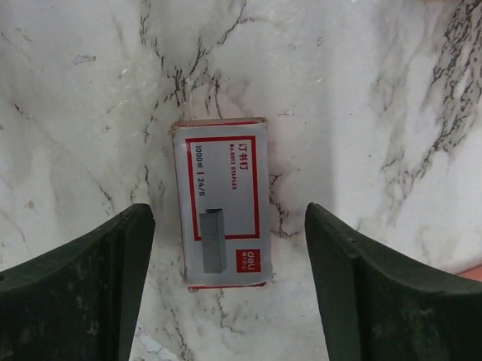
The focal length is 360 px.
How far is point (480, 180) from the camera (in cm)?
15.8
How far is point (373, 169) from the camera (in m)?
0.16
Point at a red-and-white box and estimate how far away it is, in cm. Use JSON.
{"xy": [219, 145], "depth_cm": 13.9}
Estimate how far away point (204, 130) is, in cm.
13.8
